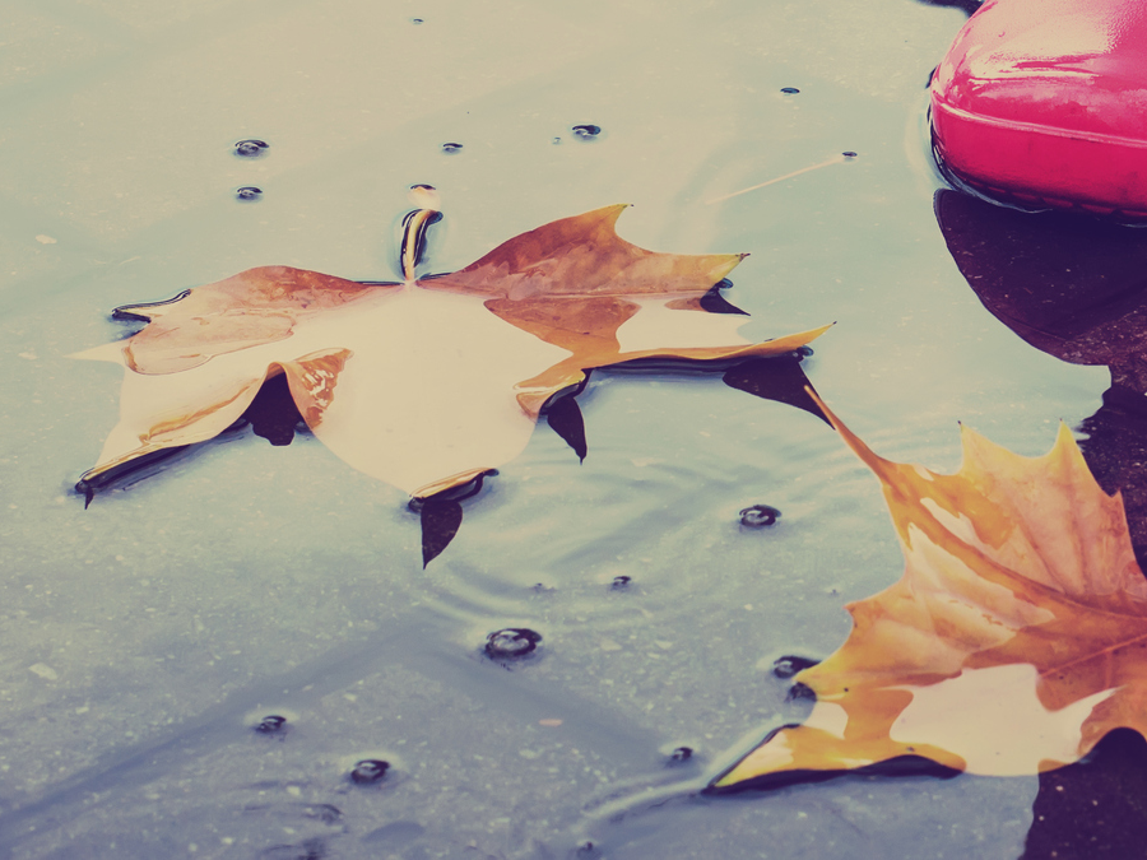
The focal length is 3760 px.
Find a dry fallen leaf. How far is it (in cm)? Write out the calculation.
Position in the image: (421, 351)
Edge pixels: (74, 356), (821, 329)
Size in the image = sqrt((821 - 74)^2 + (356 - 329)^2) = 747 px
Physical size ≈ 17.9 cm
Distance = focal length * physical size / size in the image = 3760 * 17.9 / 747 = 90.1 cm
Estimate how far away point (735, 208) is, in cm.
96.0
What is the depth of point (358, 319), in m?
0.908
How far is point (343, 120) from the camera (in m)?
0.993
